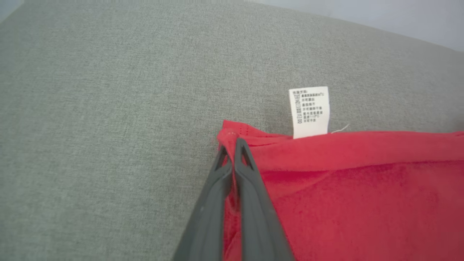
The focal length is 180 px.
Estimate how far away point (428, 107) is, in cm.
17.6
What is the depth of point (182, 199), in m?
0.119
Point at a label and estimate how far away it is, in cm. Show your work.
Pixel: (310, 111)
Edge pixels: (308, 87), (312, 135)
Apparent span = sqrt((312 - 308)**2 + (135 - 87)**2) = 48 px
Physical span ~ 3.1 cm
Distance from the camera = focal length * physical span / apparent span = 180 * 3.1 / 48 = 11.6 cm
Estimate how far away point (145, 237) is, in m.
0.109
